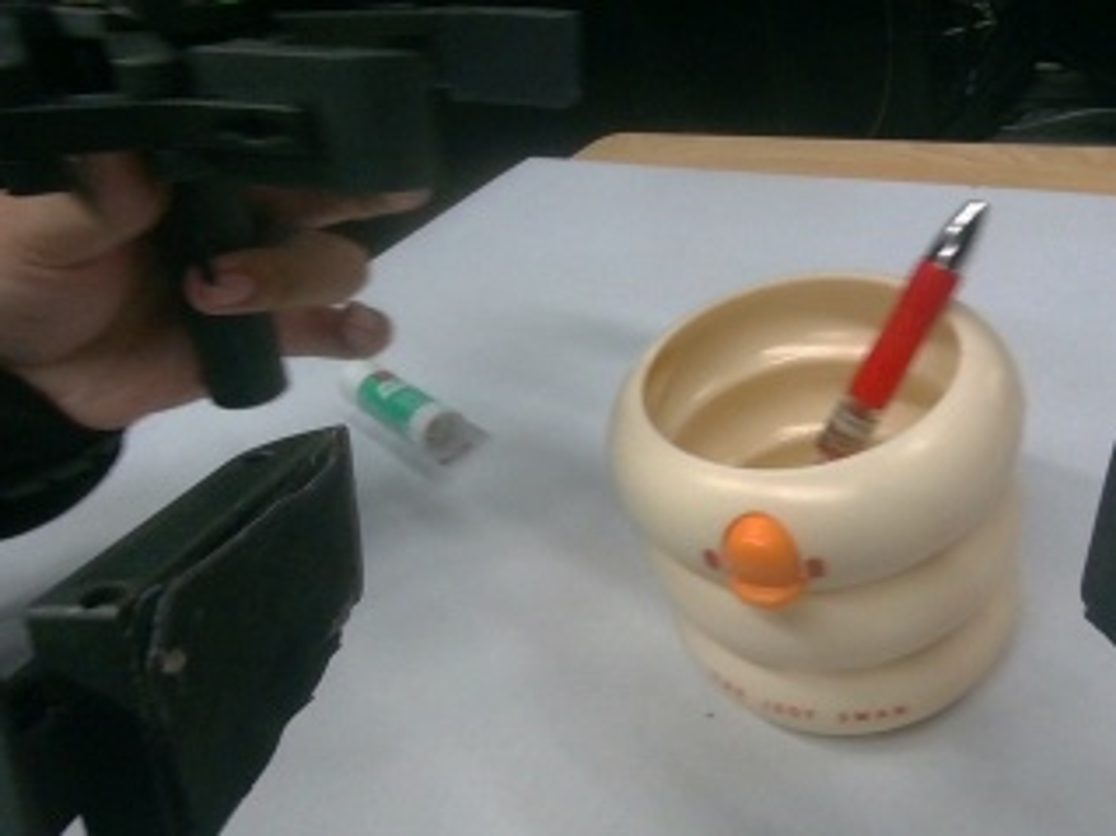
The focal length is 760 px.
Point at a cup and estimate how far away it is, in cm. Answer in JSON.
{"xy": [837, 564], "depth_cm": 15.8}
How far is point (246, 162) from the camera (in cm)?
13.5
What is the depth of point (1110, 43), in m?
1.590
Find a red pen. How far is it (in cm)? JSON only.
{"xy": [848, 431], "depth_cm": 19.7}
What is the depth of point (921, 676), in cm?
18.9
